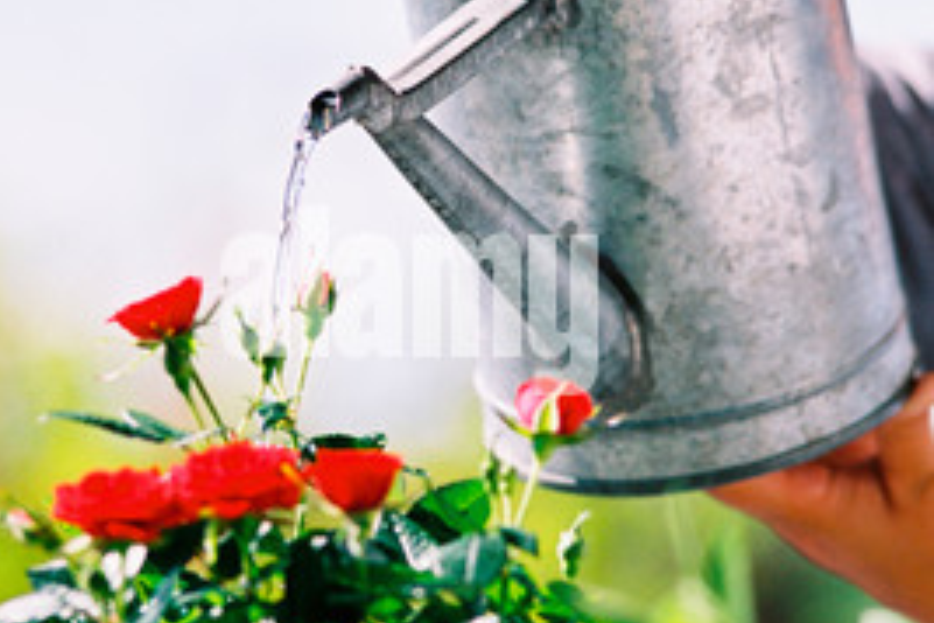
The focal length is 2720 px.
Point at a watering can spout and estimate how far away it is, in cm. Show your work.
Position in the image: (487, 211)
Opposite edges: (411, 57), (627, 411)
Apparent size = √((627 − 411)² + (411 − 57)²) = 415 px
Actual size ≈ 17.9 cm
Depth = focal length × actual size ÷ apparent size = 2720 × 17.9 ÷ 415 = 117.3 cm
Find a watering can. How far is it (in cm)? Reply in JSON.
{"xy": [645, 110], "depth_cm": 118.0}
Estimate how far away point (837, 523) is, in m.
1.59
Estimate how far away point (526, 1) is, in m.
1.13
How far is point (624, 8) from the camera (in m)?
1.16
